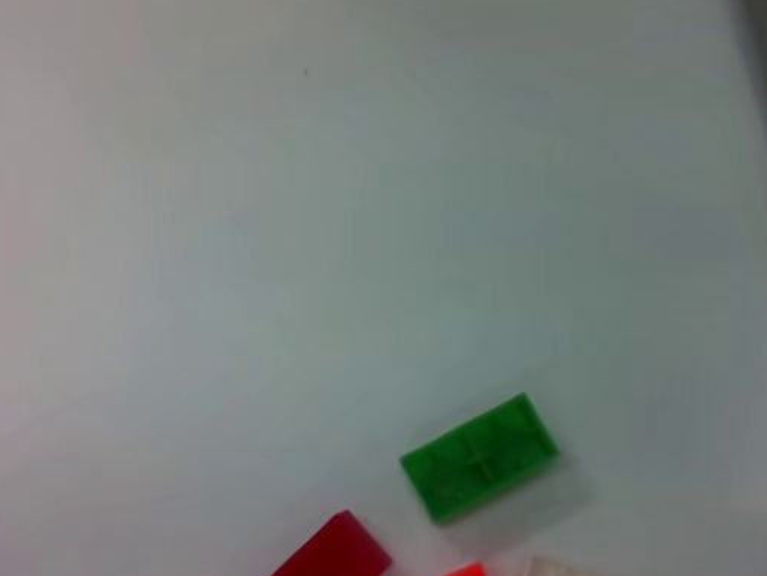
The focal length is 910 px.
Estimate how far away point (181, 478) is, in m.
0.20
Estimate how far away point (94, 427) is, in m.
0.20
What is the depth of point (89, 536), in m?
0.20
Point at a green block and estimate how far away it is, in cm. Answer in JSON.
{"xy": [495, 451], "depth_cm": 20.4}
